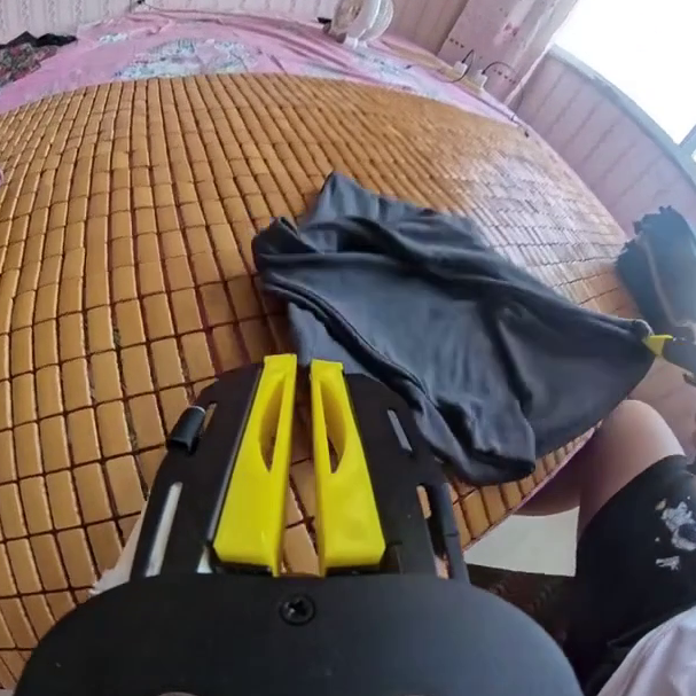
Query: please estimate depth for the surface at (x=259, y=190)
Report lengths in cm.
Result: Around 33cm.
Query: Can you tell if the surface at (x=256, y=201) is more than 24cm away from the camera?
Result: Yep.
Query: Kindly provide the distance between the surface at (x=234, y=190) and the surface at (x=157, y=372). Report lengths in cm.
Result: Around 22cm.
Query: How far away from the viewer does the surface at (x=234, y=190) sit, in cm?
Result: Around 32cm.
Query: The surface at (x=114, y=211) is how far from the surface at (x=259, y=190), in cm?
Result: Around 16cm.
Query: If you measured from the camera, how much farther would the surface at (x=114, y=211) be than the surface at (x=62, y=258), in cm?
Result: Around 4cm.
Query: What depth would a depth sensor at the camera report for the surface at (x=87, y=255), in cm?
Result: Around 22cm.
